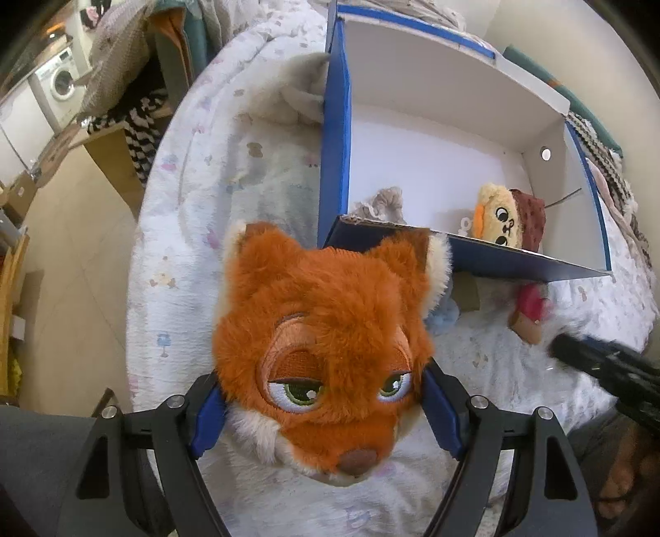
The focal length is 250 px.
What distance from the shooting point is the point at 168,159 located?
236 mm

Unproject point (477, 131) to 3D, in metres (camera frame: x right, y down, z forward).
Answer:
(0.221, -0.220, 0.280)

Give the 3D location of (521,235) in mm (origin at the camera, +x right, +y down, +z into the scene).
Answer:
(206, -48, 209)

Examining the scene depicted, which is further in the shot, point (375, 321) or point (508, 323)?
point (508, 323)

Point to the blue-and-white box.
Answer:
[336,124]

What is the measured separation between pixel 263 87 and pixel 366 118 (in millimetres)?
140

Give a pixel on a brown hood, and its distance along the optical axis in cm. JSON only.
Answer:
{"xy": [510, 217], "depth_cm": 20.3}

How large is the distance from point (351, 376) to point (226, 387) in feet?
0.149

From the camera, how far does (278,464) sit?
0.252ft

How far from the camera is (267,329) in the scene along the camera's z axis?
0.274 feet

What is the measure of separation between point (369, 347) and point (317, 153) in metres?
0.259

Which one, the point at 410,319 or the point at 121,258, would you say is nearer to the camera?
the point at 410,319

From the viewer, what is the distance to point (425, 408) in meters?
0.090

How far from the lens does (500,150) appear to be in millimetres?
288

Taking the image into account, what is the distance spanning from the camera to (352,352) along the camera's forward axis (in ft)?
0.261

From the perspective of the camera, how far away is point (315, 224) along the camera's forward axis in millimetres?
236

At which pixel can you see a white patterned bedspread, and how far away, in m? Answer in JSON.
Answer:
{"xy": [248, 165], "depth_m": 0.253}

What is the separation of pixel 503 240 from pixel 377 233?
17.4cm

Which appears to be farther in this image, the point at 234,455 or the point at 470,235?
the point at 470,235

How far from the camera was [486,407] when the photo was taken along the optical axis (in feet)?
0.215

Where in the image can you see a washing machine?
(62, 83)
